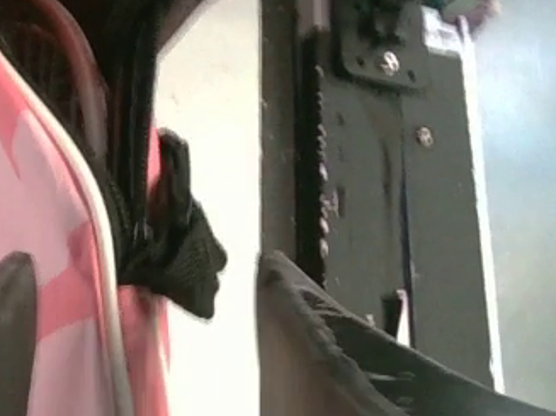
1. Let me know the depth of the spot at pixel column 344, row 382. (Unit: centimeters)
around 8.6 cm
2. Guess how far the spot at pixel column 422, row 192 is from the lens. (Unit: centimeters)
around 48.5 cm
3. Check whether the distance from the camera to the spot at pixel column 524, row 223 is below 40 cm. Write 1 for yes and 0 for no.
0
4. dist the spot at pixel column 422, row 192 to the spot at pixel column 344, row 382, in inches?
around 16.1 in
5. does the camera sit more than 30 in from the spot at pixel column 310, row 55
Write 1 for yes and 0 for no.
0
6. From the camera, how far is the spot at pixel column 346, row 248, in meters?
around 0.448 m
